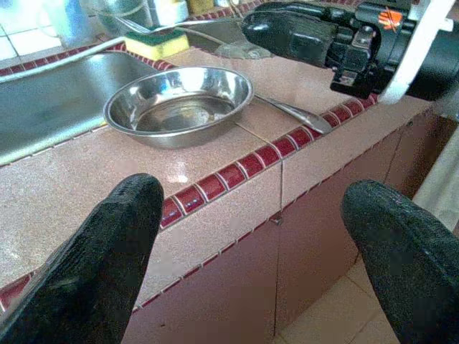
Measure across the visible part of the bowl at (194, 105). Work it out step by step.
Real size ~ 13.7 cm
Edge pixels: (107, 122), (253, 94)
Size in the image = sqrt((253 - 107)**2 + (122 - 94)**2) = 149 px
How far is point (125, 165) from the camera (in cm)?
25.1
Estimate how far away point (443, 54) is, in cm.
15.9
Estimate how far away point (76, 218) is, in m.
0.207
